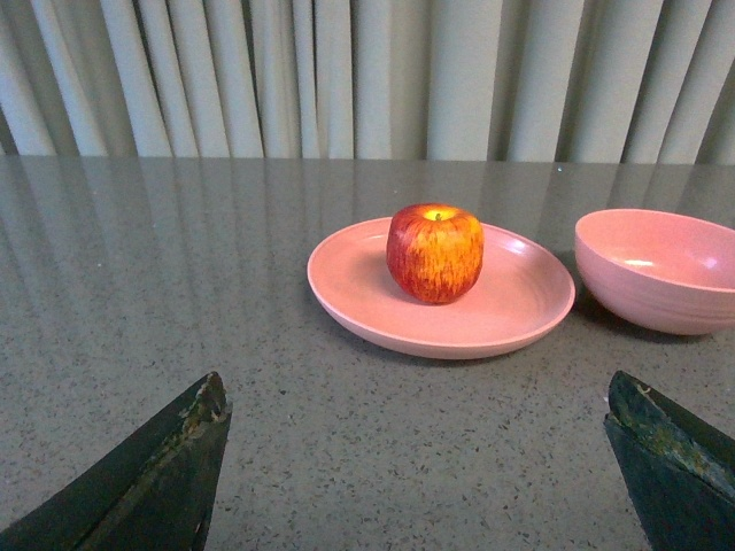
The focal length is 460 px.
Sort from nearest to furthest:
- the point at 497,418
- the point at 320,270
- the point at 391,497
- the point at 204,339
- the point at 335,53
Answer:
the point at 391,497, the point at 497,418, the point at 204,339, the point at 320,270, the point at 335,53

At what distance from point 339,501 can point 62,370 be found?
195mm

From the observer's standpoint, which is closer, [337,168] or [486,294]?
[486,294]

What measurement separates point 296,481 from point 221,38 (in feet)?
2.02

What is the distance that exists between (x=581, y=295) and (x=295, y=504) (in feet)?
0.90

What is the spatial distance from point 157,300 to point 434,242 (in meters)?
0.21

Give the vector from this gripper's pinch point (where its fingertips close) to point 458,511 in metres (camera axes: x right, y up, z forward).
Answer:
(0.032, -0.081, 0.101)

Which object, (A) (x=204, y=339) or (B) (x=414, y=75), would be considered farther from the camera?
(B) (x=414, y=75)

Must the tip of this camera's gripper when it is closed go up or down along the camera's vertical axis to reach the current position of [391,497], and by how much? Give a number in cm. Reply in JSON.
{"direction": "down", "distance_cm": 7.7}

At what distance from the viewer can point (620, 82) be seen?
25.54 inches

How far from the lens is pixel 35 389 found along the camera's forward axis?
0.27 meters

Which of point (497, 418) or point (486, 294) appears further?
point (486, 294)

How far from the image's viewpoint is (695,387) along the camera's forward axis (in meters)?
0.28

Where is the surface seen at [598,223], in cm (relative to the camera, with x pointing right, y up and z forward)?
(18.7, 4.7, 36.7)

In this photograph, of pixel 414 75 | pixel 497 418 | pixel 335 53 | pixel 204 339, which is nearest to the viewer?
pixel 497 418

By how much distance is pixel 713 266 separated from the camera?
0.35 m

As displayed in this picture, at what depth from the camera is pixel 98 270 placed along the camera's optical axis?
0.39m

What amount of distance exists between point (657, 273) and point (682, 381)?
117 mm

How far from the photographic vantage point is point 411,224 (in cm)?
31.6

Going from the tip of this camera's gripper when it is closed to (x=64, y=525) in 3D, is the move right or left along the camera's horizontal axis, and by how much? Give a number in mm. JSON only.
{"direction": "left", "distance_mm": 49}

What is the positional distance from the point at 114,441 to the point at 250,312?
0.13 meters

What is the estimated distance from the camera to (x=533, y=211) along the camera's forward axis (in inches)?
21.18

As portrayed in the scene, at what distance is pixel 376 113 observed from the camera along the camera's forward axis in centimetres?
68.1

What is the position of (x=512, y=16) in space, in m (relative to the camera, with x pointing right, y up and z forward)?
(0.203, 0.370, 0.632)

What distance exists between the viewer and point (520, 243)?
15.18 inches

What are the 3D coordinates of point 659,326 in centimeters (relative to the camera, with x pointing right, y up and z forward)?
(19.2, -2.9, 29.8)

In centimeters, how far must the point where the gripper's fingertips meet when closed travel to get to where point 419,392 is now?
17.4
